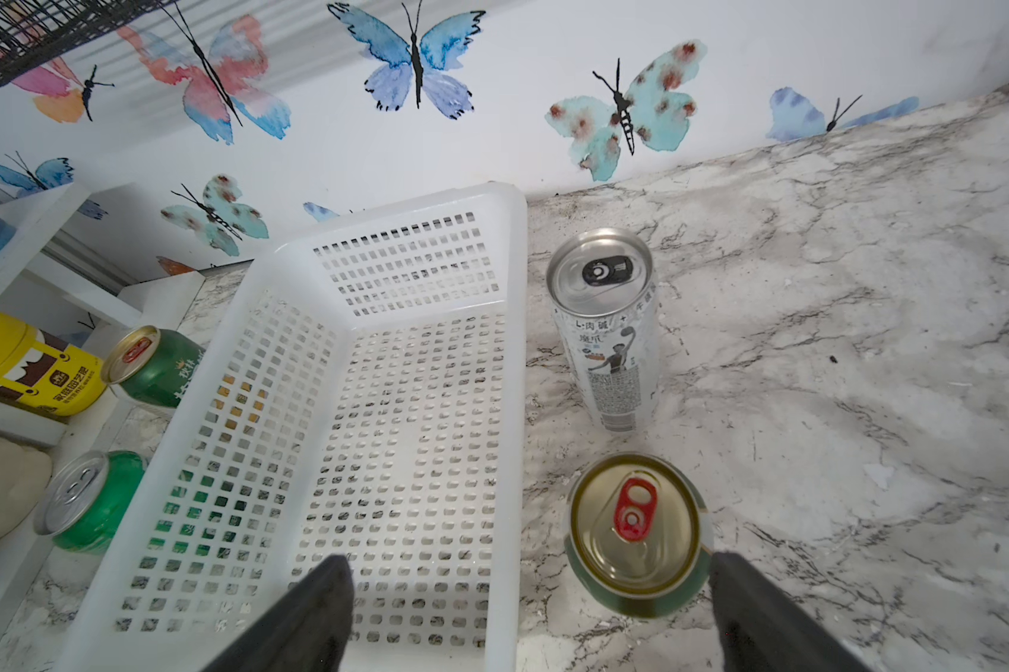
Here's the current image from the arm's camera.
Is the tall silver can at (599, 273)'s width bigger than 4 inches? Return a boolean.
false
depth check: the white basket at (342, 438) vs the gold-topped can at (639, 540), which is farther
the white basket
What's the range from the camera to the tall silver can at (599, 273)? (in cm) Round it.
20 centimeters
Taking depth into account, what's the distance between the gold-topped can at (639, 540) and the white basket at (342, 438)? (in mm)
292 millimeters
